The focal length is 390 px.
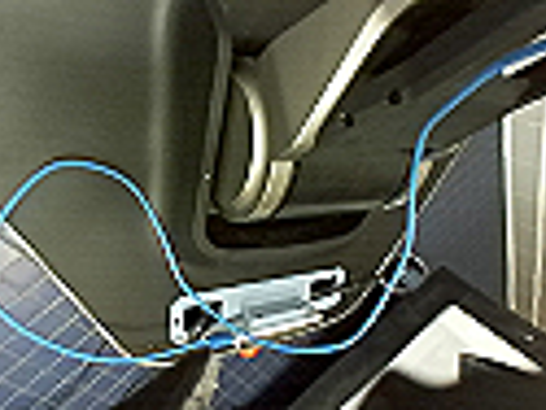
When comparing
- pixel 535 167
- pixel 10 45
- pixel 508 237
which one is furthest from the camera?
pixel 508 237

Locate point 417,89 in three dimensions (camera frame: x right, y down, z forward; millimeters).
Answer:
(74, -59, 205)

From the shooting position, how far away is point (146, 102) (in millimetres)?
297

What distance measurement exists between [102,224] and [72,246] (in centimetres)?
2.8

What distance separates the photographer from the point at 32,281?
2.074 ft

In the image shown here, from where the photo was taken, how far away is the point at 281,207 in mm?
298

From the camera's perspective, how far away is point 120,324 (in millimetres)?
342

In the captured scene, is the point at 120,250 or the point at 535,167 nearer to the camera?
the point at 120,250

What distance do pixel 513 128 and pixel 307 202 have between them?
1.14 metres

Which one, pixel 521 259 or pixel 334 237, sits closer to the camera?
pixel 334 237

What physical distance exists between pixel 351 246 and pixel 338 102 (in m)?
0.27

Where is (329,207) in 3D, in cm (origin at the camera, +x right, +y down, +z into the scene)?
(4.7, 0.2, 33.1)

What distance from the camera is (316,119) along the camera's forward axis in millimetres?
242

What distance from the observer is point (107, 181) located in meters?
0.30

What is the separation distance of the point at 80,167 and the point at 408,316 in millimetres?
922

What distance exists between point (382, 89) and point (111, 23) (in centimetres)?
18.9

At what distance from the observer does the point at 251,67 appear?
284 millimetres

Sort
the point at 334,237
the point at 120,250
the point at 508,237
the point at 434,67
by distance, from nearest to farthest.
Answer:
the point at 434,67 < the point at 120,250 < the point at 334,237 < the point at 508,237

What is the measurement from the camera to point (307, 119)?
242 millimetres

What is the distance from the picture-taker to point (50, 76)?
0.844ft

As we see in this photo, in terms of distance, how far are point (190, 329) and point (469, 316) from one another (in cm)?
80.7

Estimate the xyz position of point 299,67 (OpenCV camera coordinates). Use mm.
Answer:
(16, -85, 245)

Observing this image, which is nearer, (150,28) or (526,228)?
(150,28)
